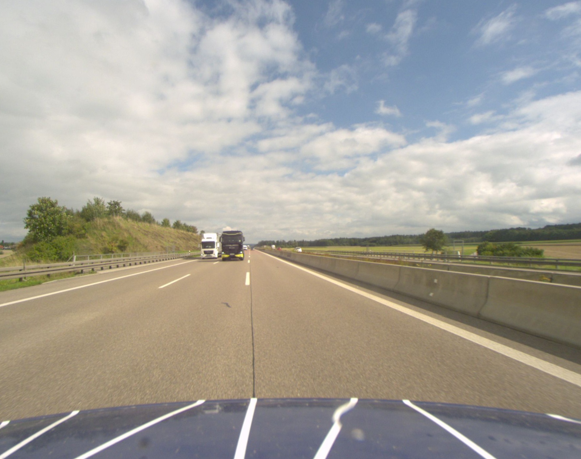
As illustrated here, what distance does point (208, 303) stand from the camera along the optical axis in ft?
28.5

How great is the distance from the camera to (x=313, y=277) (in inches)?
599

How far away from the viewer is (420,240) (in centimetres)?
7825

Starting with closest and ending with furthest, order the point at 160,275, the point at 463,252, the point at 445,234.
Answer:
the point at 160,275, the point at 463,252, the point at 445,234

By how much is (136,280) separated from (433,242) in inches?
2865

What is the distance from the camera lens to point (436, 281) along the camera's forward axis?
25.7ft

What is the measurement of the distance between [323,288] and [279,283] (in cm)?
243

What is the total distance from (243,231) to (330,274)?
19.9 meters

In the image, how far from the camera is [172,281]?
1444 cm

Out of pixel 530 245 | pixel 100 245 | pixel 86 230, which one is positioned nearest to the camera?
pixel 100 245

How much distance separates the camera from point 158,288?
12.0 m

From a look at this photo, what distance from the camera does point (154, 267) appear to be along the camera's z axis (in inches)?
1013

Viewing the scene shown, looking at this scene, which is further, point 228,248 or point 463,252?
point 463,252

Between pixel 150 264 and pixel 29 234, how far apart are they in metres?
34.6

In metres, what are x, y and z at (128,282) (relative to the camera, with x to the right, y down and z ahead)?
(-8.45, 2.75, 14.34)

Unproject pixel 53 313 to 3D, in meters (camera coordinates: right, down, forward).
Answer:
(-6.56, 2.32, 7.33)

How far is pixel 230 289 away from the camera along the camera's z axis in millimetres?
11500

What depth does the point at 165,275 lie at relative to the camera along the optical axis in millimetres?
17796

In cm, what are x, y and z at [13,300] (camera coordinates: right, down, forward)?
(-1012, 257, 957)

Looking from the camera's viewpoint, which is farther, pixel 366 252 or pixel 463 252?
pixel 366 252

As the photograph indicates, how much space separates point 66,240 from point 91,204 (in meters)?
14.1

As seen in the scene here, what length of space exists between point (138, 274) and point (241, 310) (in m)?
14.5

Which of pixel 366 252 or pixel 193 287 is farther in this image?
pixel 366 252
